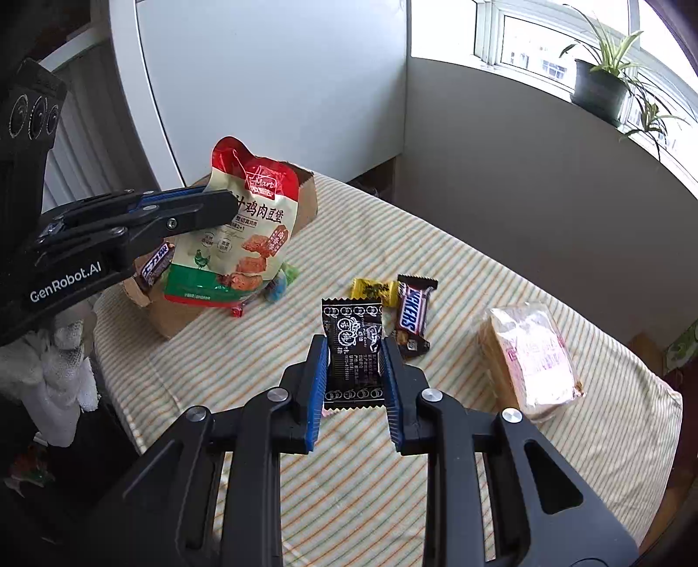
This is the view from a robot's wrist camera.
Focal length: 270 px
The surface at (381,257) is how far from the camera? Report lengths in cm. Leave out the unit.

28.1

What depth would a depth sensor at the camera report for the surface at (275,358)? Report lengths in cm. Leave out the unit.

21.4

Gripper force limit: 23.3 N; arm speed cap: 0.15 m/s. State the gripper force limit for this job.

The gripper force limit is 23.3 N.

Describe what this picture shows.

Two black robot grippers hold packaged snacks over a cloth-covered table with more snacks, a cardboard box and a clear-wrapped package on it.

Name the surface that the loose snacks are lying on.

A striped tablecloth

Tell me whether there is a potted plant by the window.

Yes, a potted plant sits on the windowsill.

